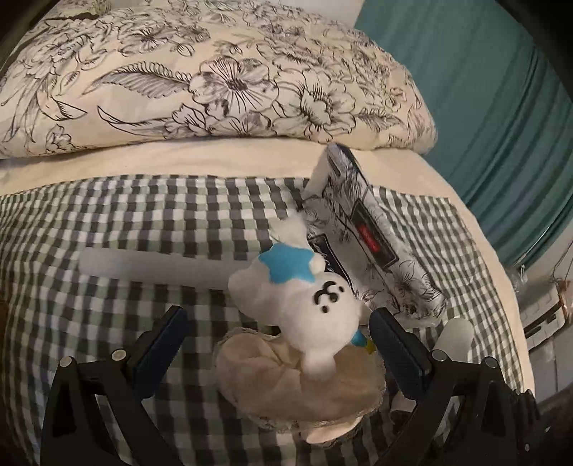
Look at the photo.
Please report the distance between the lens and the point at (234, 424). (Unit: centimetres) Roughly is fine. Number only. 9
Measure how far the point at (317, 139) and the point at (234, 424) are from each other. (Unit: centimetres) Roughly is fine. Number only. 34
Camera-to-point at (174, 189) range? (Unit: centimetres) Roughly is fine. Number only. 18
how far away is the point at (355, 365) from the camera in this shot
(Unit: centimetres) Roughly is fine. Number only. 9
